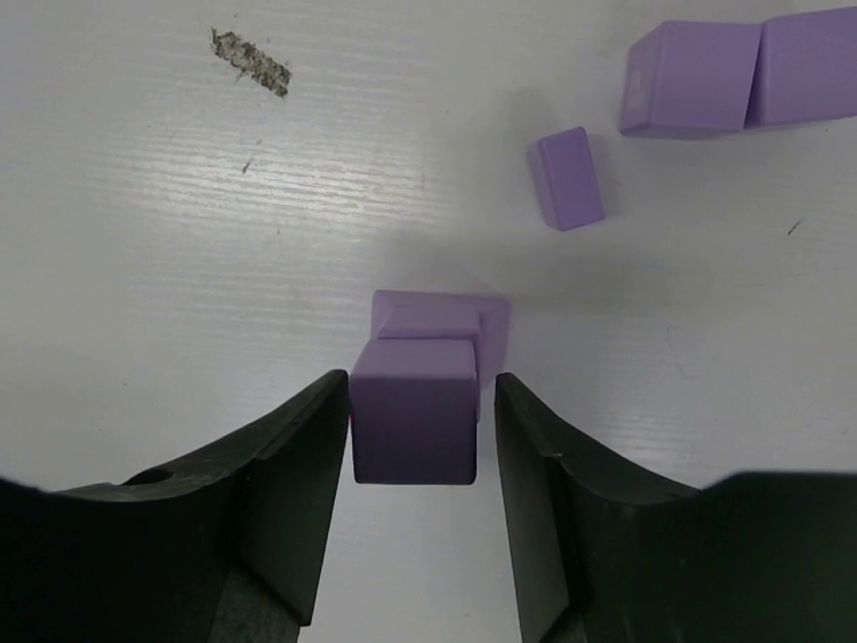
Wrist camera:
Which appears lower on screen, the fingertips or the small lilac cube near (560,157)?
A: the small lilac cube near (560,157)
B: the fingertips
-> B
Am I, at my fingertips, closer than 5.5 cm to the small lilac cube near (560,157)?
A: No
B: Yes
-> A
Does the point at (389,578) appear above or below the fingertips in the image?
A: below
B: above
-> A
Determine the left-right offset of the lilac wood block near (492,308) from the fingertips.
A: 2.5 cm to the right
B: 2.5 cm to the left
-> A
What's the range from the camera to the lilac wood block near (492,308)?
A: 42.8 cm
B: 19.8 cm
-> B
